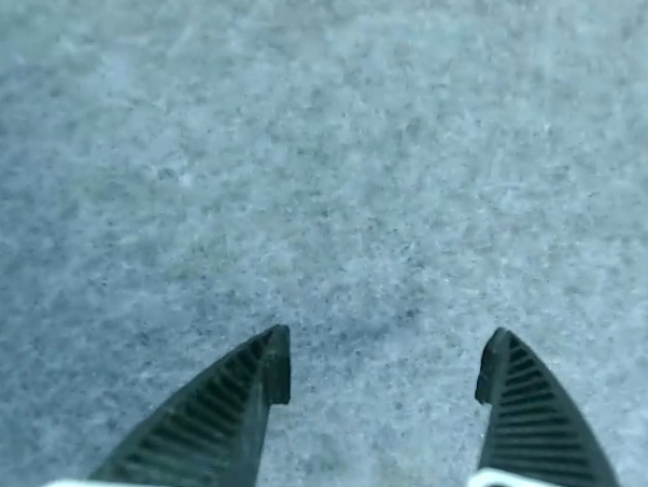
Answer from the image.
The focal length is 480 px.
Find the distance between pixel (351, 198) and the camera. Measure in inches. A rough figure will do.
around 6 inches
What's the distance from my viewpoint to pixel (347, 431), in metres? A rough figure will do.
around 0.14 metres
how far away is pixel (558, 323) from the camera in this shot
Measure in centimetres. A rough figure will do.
around 15 centimetres
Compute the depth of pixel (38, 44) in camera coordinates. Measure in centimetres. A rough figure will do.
around 15 centimetres
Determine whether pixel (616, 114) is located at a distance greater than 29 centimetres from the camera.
no
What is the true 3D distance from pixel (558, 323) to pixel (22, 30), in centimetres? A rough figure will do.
around 19 centimetres
